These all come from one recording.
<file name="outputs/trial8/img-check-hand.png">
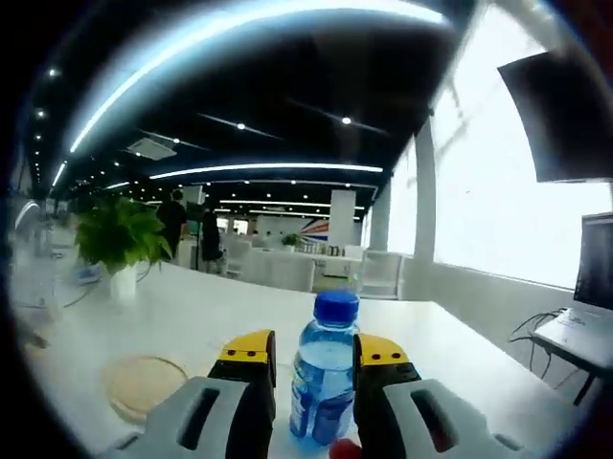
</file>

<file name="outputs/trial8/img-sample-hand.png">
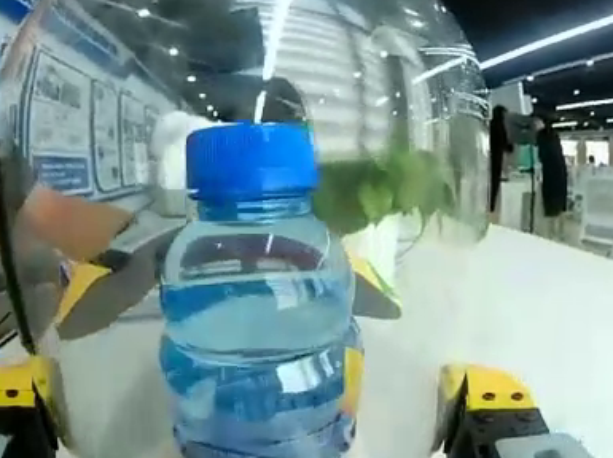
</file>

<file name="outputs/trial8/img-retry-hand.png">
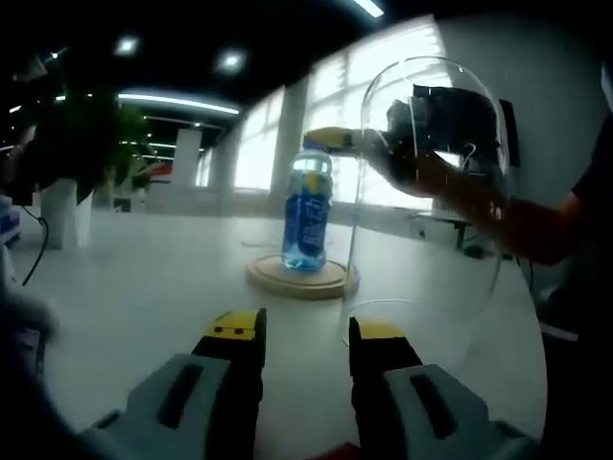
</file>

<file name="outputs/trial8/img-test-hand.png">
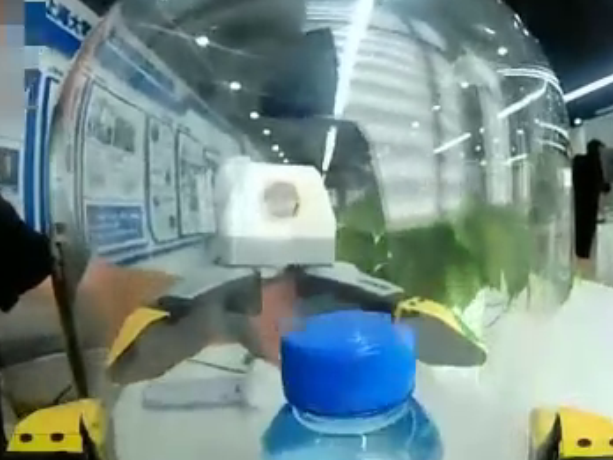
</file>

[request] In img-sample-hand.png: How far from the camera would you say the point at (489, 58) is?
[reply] 3.67 m.
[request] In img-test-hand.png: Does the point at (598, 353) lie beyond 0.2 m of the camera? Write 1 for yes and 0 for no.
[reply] 1
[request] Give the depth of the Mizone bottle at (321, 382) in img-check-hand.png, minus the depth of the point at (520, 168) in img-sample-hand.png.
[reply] -3.20 m.
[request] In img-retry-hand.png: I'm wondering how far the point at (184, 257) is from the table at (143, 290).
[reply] 0.16 m.
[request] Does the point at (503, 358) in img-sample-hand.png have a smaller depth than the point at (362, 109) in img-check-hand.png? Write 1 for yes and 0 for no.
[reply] 1
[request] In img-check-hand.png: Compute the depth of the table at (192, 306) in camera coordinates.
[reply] 0.55 m.
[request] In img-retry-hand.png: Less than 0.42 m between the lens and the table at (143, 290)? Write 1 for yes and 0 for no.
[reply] 1
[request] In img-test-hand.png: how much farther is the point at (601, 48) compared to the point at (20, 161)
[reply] 1.01 m.
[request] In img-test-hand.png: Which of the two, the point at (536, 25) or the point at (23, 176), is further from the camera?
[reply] The point at (536, 25).
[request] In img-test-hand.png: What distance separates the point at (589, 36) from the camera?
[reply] 2.46 m.
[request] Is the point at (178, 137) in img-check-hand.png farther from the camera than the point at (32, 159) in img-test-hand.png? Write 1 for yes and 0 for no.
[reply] 1
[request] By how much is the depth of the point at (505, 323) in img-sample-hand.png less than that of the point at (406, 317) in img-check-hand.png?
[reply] 0.24 m.
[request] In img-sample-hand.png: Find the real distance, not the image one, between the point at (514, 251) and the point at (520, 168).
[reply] 3.37 m.
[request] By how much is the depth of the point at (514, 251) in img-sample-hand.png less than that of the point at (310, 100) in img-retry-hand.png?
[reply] 1.58 m.
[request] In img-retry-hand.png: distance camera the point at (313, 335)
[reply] 0.18 m.
